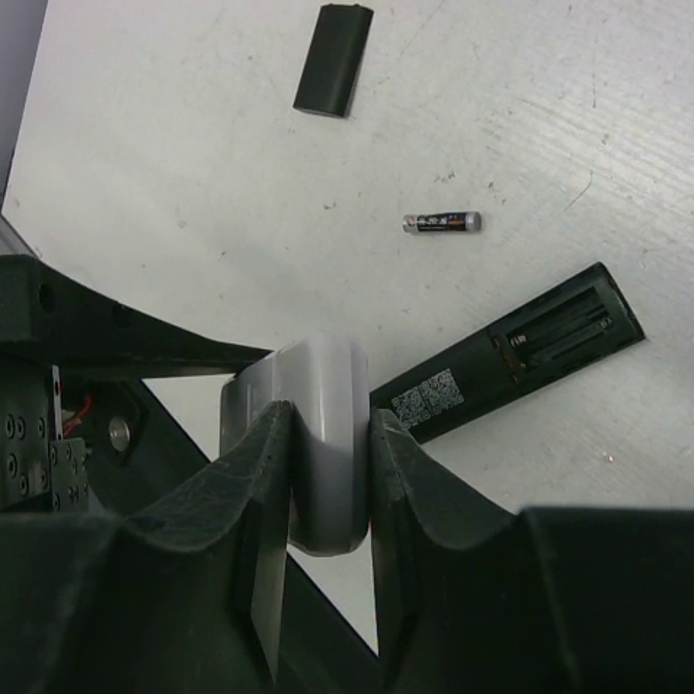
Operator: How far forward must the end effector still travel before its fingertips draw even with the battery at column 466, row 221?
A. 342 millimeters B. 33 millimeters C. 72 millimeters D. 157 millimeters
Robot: D
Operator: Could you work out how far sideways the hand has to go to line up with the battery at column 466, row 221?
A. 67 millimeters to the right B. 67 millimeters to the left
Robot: A
